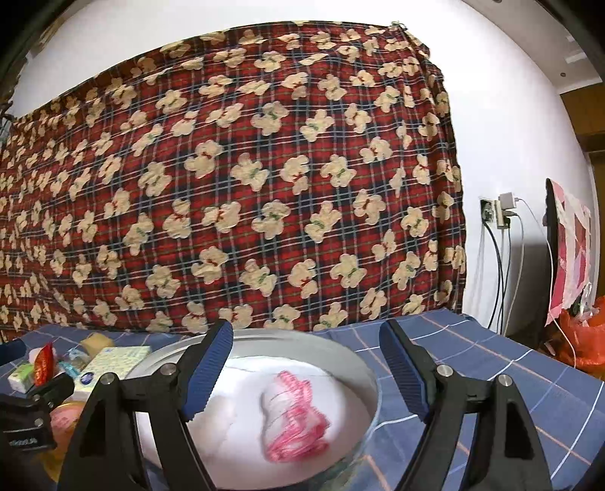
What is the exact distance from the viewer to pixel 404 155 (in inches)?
18.95

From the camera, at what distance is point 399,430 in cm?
18.1

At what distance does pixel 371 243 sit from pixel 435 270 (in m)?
0.20

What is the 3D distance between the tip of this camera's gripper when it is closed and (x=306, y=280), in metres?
0.35

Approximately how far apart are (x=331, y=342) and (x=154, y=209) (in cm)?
40.4

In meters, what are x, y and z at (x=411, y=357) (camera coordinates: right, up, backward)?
(0.041, -0.038, -0.077)

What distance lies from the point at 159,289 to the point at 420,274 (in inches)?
23.31

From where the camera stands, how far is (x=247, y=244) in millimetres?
441

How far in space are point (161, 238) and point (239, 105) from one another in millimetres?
313

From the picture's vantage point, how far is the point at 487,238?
55.9 centimetres

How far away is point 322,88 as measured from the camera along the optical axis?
1.396ft

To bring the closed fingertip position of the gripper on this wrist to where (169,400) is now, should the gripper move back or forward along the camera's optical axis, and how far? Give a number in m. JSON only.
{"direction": "back", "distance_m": 0.074}

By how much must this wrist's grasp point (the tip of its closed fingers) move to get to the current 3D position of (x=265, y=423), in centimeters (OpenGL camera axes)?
(-4.5, -14.2, -7.5)

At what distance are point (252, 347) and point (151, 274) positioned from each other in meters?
0.27

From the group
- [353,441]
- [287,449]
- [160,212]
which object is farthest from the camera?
[160,212]

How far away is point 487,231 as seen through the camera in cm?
55.7

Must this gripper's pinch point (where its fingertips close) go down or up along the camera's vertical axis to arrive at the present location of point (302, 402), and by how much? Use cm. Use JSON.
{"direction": "down", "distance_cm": 9.8}

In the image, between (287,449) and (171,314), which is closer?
(287,449)

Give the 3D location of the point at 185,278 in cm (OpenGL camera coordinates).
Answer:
(-23.9, -3.6, -42.1)

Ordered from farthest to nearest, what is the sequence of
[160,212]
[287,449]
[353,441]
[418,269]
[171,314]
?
[418,269]
[171,314]
[160,212]
[353,441]
[287,449]

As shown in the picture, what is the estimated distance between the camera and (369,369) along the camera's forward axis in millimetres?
208

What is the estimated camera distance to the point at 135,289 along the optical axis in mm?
397

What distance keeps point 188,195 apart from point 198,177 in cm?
4.0

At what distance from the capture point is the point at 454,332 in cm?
38.2

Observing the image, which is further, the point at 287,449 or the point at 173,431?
the point at 287,449

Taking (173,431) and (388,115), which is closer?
(173,431)

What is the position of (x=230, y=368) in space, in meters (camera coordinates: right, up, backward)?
(-0.114, -0.165, -0.315)
